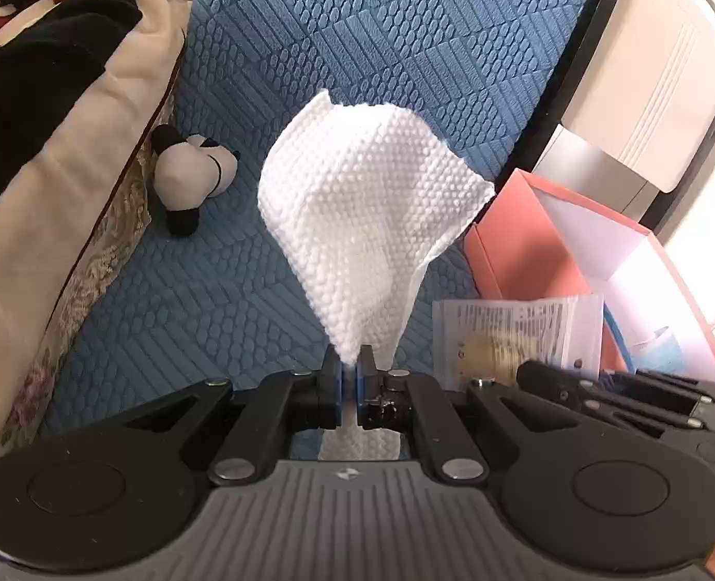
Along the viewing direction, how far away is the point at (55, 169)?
Looks like 15.9 centimeters.
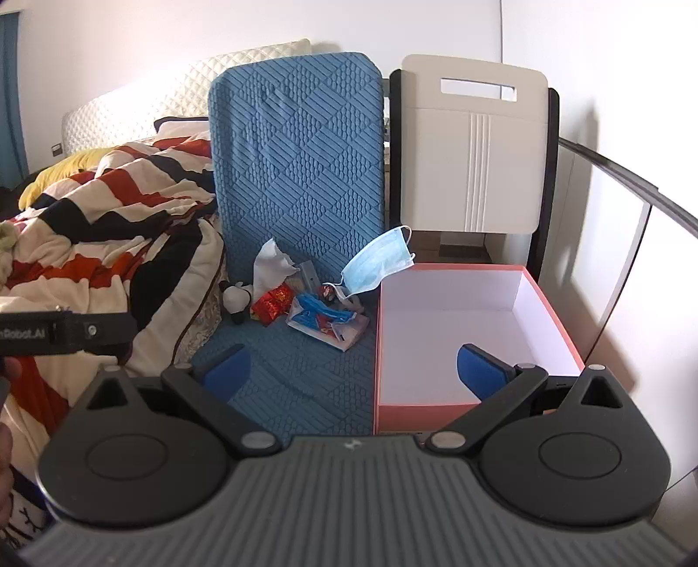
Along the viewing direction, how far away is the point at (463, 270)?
Looks like 63.1 centimeters.
